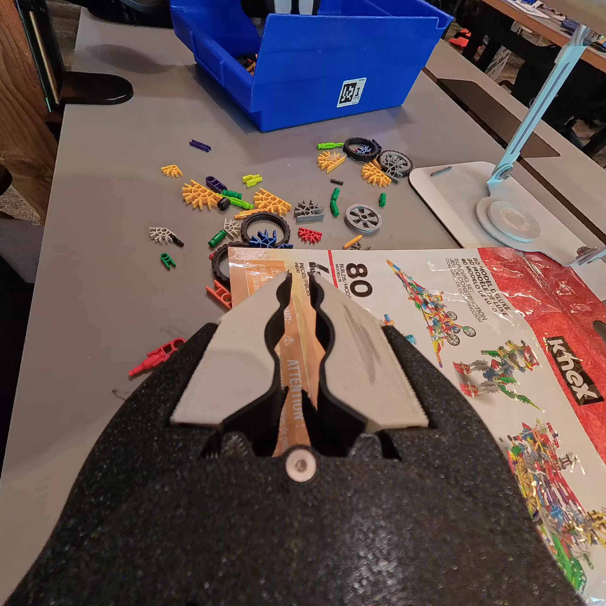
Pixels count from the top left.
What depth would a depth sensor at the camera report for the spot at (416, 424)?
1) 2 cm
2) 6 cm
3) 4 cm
2) 6 cm

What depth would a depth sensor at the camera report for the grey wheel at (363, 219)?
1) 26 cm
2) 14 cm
1) 26 cm

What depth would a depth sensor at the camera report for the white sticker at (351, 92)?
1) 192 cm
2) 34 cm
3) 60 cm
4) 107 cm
2) 34 cm

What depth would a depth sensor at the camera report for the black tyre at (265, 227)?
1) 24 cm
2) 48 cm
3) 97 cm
1) 24 cm

